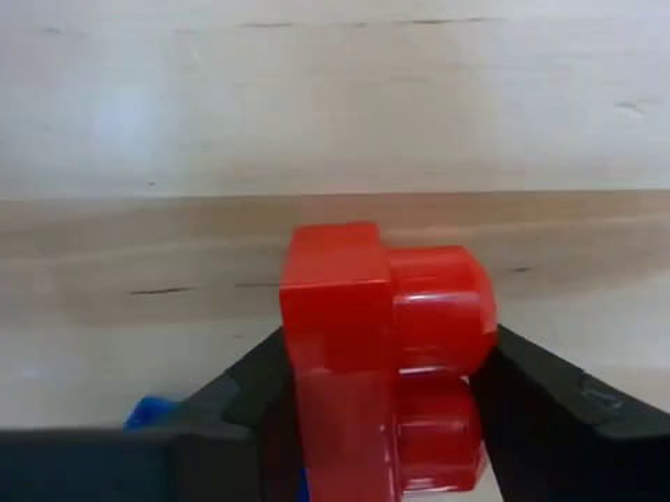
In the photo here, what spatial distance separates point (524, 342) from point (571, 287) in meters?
0.024

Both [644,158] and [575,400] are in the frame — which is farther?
[644,158]

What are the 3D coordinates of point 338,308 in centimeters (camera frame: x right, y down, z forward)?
(0.1, 1.0, 7.6)

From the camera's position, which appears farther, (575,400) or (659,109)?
(659,109)

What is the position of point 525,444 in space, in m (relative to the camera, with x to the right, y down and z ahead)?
(0.032, 0.032, 0.074)

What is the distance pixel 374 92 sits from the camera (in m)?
0.090

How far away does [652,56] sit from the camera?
8.3 cm

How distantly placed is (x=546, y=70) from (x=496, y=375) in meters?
0.059

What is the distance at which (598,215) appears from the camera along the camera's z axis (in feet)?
0.311

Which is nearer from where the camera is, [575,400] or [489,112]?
[575,400]

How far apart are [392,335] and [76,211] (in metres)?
0.078

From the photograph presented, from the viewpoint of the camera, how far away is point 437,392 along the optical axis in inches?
3.48

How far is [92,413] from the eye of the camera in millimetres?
129

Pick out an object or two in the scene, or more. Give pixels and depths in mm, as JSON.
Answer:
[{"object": "red block", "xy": [380, 347], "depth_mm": 78}]

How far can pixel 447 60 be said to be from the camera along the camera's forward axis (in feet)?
0.283

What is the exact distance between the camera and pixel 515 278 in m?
0.102

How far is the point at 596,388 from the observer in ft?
0.221
